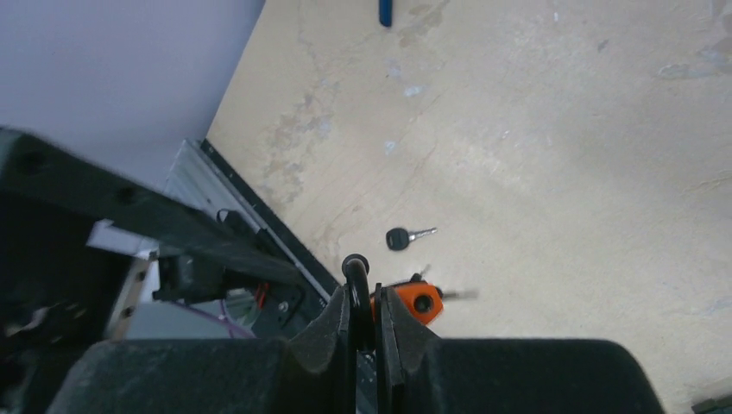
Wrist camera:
Any idea how far pixel (127, 81) is from pixel (452, 109), in meters? Answer: 0.487 m
Need the farther of pixel (331, 111) and pixel (597, 235) from the camera. Answer: pixel (331, 111)
Find the depth of pixel (452, 109). Report lengths in meters. Answer: 0.412 m
Which is further into the scene, pixel (432, 107) or pixel (536, 181)? Answer: pixel (432, 107)
Say the depth of pixel (505, 309). Report lengths in meters. Answer: 0.374 m
Between pixel (597, 235) and pixel (432, 107), how far is it, in meters? Answer: 0.214 m
What's the z-distance of pixel (127, 81) from the camera, in meters? Answer: 0.557 m
